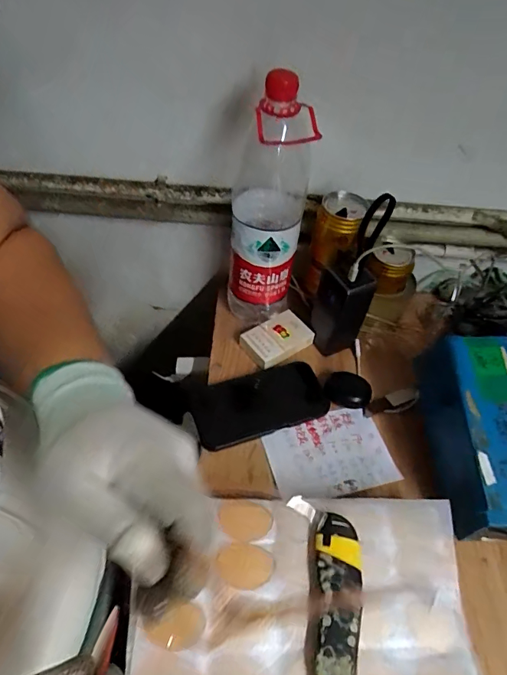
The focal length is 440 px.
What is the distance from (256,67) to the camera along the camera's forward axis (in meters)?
0.45

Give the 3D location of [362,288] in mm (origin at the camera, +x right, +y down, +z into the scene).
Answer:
(129, -59, 524)

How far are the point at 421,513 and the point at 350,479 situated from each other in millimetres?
104

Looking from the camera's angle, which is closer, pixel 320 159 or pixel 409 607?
pixel 409 607

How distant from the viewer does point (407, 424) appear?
54.1 centimetres

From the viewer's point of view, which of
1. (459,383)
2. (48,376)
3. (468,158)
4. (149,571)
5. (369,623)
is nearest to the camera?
(149,571)

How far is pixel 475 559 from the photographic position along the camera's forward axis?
46.2cm

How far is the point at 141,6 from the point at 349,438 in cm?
60.2

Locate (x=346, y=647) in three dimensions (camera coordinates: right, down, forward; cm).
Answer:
(7.3, 24.5, 34.8)

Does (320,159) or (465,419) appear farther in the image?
(320,159)

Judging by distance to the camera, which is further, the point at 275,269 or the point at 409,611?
the point at 275,269

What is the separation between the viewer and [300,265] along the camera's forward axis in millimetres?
637

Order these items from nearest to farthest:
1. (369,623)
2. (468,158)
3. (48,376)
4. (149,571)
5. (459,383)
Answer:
(149,571)
(48,376)
(369,623)
(459,383)
(468,158)

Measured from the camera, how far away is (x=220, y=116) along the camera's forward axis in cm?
55.3

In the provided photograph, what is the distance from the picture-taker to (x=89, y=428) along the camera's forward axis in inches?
9.74

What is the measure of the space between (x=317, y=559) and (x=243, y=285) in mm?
342

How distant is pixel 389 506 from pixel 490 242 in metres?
0.43

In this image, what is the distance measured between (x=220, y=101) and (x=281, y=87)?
0.14m

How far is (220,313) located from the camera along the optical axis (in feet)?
2.16

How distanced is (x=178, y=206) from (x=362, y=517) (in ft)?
1.46

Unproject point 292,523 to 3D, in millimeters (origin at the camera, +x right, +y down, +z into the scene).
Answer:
(37, 176, 416)

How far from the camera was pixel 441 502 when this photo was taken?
1.325ft

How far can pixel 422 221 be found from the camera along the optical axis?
62.4cm
